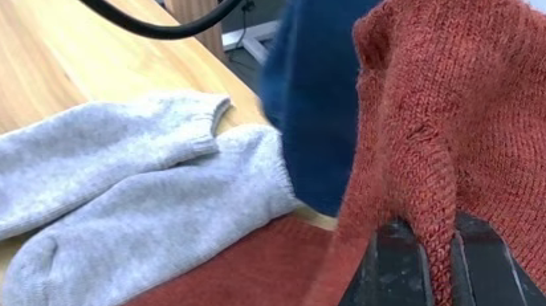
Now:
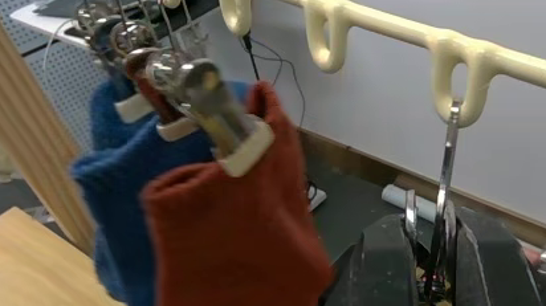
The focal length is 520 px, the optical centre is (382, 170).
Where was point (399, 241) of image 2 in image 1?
on the gripper
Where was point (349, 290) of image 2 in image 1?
on the gripper
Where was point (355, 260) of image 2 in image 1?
on the gripper
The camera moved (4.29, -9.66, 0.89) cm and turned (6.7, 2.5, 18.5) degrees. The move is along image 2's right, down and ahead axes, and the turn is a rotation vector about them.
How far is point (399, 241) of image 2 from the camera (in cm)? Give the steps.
Same point in image 1: it moves with the camera, so can't triangulate
Depth by eye ~ 8.4 cm
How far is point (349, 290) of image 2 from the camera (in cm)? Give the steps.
Same point in image 1: it moves with the camera, so can't triangulate
Depth by eye ~ 7.5 cm
